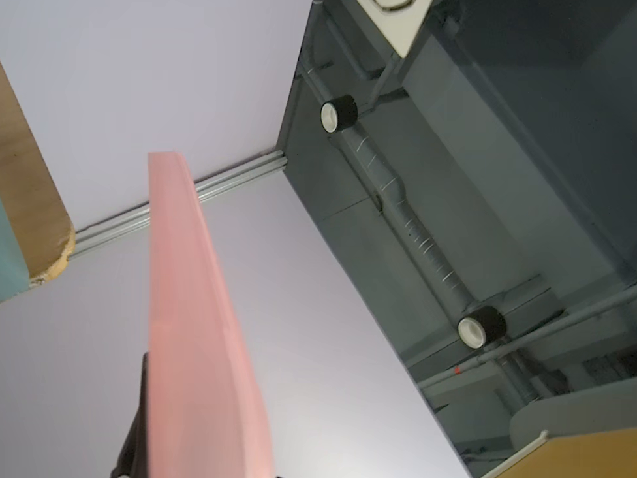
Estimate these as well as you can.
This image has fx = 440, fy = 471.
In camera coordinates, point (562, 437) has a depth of 173.5 cm.
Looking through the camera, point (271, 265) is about 86.2 cm away.
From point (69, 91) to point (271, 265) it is 44.5 cm.
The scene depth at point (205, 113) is 77.7 cm.
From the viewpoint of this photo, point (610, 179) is 195.2 cm away.
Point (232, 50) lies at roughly 70.8 cm from the camera.
